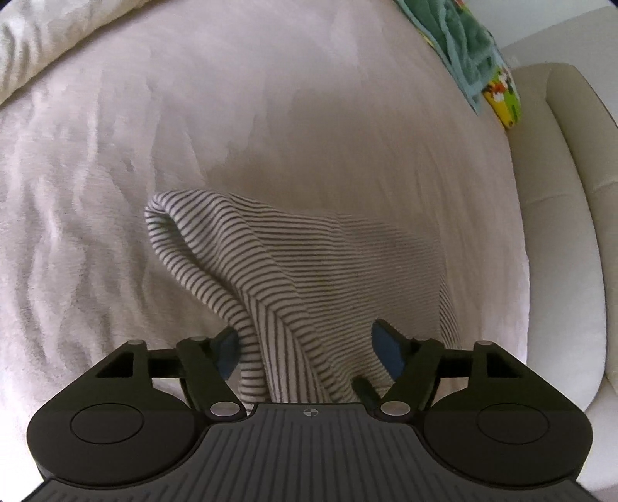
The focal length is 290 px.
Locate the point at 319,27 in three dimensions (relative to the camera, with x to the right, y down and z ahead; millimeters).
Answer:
(5, -370, 351)

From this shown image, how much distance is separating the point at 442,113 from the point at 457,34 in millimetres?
472

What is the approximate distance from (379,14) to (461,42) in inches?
14.65

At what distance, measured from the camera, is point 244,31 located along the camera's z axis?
0.267 metres

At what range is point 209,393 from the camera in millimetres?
66

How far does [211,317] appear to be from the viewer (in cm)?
18.9

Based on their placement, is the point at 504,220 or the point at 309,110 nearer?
the point at 309,110

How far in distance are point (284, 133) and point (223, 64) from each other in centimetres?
10.9

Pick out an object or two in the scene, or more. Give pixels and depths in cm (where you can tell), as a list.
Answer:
- pale pink fleecy blanket (270, 116): 26.4 cm
- grey-and-white striped garment (294, 270)
- rumpled cream cover (35, 43)

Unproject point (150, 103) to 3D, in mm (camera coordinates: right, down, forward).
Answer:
(-140, -128, 185)

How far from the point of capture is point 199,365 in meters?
0.078

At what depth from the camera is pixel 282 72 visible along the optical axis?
0.946 ft

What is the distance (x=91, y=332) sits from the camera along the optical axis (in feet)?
0.454

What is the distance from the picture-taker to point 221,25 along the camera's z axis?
9.81 inches

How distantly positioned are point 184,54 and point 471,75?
92.4cm

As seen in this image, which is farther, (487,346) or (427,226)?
(427,226)

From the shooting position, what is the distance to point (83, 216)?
0.479ft

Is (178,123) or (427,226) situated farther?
(427,226)
